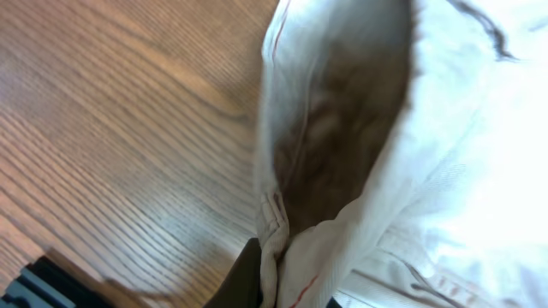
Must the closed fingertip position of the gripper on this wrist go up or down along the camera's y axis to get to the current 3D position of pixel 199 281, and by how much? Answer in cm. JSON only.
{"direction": "down", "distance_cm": 7.6}

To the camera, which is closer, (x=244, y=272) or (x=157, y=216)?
(x=244, y=272)

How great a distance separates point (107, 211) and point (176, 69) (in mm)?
133

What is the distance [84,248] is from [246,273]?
0.234m

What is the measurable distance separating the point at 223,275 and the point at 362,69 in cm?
20.8

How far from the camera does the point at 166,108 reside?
0.226 m

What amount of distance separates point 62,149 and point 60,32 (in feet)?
0.309

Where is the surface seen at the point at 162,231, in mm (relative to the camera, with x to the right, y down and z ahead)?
(-96, 65, 235)

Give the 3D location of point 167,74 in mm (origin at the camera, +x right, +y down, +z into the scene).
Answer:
(-87, -65, 224)

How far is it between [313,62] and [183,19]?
0.109 meters

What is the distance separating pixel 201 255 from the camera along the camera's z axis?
0.238 meters

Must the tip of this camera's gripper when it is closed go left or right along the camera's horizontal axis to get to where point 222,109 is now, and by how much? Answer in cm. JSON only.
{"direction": "left", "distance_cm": 4.2}

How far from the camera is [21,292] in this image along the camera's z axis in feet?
0.712

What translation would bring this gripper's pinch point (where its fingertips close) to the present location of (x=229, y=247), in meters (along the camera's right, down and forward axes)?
(-0.038, 0.046, 0.142)

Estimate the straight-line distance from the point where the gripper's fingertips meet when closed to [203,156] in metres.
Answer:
0.151

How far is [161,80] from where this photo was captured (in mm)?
224

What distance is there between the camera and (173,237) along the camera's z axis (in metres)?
0.236

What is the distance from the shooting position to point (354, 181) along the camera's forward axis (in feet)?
0.738

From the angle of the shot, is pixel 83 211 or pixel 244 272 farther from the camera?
pixel 83 211

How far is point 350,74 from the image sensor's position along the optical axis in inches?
8.81

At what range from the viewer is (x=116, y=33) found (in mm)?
221

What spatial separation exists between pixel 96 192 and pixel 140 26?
141 millimetres

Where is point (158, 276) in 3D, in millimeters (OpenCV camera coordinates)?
(-100, 105, 239)

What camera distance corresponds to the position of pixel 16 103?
22.4 cm
